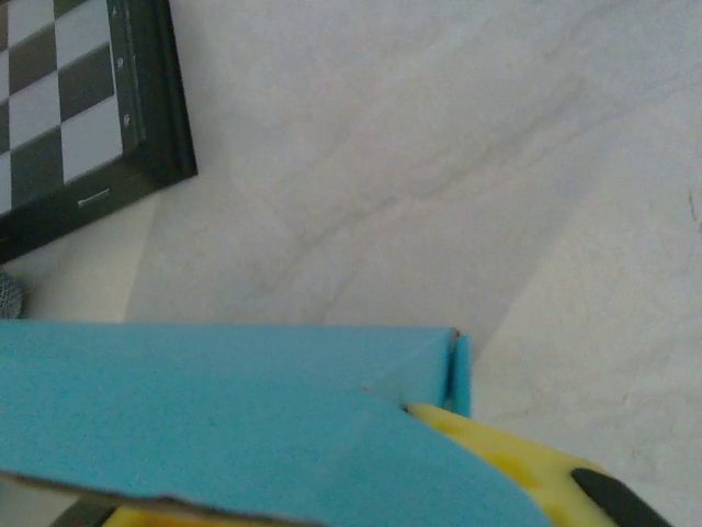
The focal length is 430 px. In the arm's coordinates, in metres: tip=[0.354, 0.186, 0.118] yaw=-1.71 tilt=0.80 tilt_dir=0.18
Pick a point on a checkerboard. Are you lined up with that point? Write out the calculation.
Checkerboard: pixel (61, 121)
Where the gripper would land if lowered vertically: (427, 410)
Error right in the image ≈ -0.192 m
Error up in the image ≈ 0.160 m
Image right, in the arm's axes = (cos(yaw), sin(yaw)) = (cos(-1.71), sin(-1.71)) = (-0.139, -0.990)
Image up, in the arm's axes = (-sin(yaw), cos(yaw)) = (0.990, -0.139)
Move = error right * image right + error up * image up = -0.192 * (-0.139, -0.990) + 0.160 * (0.990, -0.139) = (0.185, 0.168) m
Goal = tip + move = (0.354, 0.186) + (0.185, 0.168) = (0.539, 0.354) m
Distance to move = sqrt(0.185^2 + 0.168^2) = 0.250 m
Lined up (within 0.02 m)? 0.250 >= 0.02, so no
